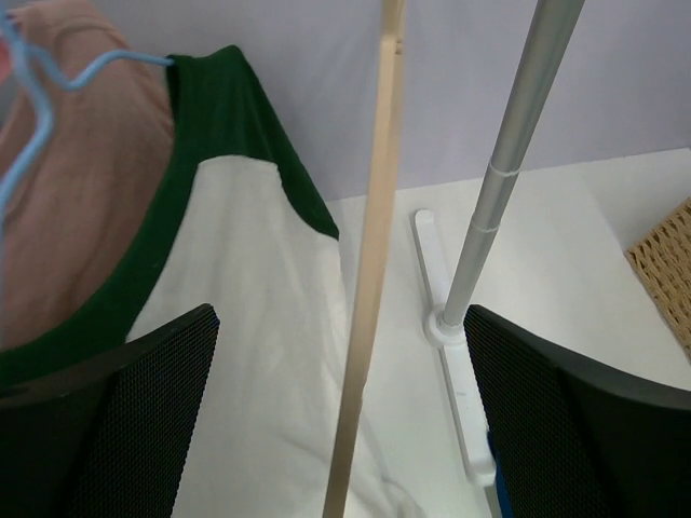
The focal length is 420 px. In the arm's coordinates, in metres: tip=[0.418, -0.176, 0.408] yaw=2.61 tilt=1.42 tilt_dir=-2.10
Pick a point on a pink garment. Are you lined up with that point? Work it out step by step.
Pink garment: pixel (78, 207)
Spot straight below the gripper: (347, 460)
Offset right in the image ≈ -0.158 m
Offset up in the image ≈ 0.094 m
Image right, in the arm's axes = (cos(yaw), sin(yaw)) = (cos(2.61), sin(2.61)) = (-0.862, 0.507)
Image up, in the arm's axes = (-sin(yaw), cos(yaw)) = (-0.507, -0.862)
Move = offset right * image right + offset up * image up = -0.158 * (-0.862, 0.507) + 0.094 * (-0.507, -0.862) = (0.089, -0.161) m
Target = tip + move = (0.418, -0.176) + (0.089, -0.161) = (0.507, -0.337) m
Length of the move = sqrt(0.089^2 + (-0.161)^2) = 0.184 m
Lined up (within 0.02 m)? 0.184 >= 0.02, so no
